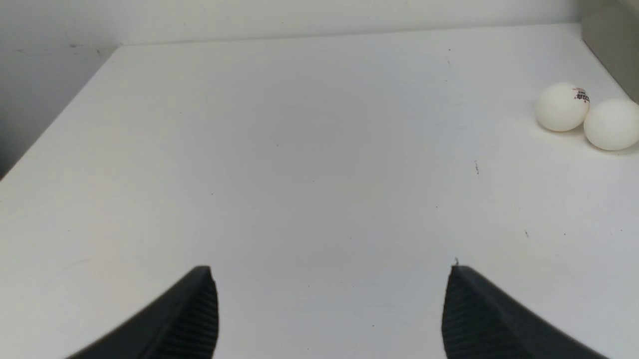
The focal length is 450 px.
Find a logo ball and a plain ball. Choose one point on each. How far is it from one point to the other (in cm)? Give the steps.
Logo ball: at (562, 107), depth ≈ 35.8 cm
Plain ball: at (612, 124), depth ≈ 33.9 cm
Offset in the image plane ≈ 3.1 cm
Depth offset = 35.8 - 33.9 = 1.9 cm
Total distance = sqrt(offset in the image plane^2 + depth offset^2) = sqrt(3.1^2 + 1.9^2) = 3.6 cm
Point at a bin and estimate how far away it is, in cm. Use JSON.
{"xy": [612, 45], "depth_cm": 42.2}
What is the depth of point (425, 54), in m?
0.501
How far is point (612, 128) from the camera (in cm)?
33.9
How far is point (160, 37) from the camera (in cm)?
56.9
